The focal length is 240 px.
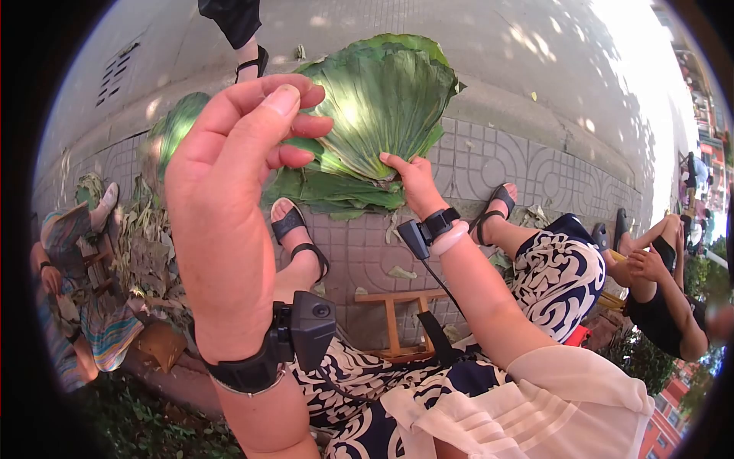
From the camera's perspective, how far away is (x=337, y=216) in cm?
63.3

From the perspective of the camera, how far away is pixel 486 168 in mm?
677

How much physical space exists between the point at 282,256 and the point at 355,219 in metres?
0.241

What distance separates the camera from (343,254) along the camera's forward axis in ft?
2.197

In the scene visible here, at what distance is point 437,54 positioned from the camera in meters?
0.296

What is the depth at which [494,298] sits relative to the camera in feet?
1.049

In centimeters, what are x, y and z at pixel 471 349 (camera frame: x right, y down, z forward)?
(15.3, 20.8, 37.9)

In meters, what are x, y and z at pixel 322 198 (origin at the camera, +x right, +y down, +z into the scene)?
(-0.176, -0.101, 0.603)

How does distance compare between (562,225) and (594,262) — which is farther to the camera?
(562,225)

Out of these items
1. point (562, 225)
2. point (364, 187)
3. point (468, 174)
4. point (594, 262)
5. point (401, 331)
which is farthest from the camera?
point (401, 331)

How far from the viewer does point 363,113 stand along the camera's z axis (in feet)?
1.249

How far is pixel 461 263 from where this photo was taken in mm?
345

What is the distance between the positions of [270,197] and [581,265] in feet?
2.271

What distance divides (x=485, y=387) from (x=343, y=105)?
46.8cm

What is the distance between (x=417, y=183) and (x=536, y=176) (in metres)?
0.615

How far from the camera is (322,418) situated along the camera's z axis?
0.242m

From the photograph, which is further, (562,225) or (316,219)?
(316,219)

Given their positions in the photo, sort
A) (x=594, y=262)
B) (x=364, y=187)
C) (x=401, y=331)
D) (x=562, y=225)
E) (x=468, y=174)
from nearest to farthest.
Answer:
1. (x=594, y=262)
2. (x=562, y=225)
3. (x=364, y=187)
4. (x=468, y=174)
5. (x=401, y=331)

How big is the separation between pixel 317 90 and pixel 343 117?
0.298m

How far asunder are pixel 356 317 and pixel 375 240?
265mm

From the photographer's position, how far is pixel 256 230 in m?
0.086

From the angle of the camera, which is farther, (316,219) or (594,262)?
(316,219)

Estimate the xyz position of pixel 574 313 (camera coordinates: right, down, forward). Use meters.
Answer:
(0.279, 0.115, 0.257)
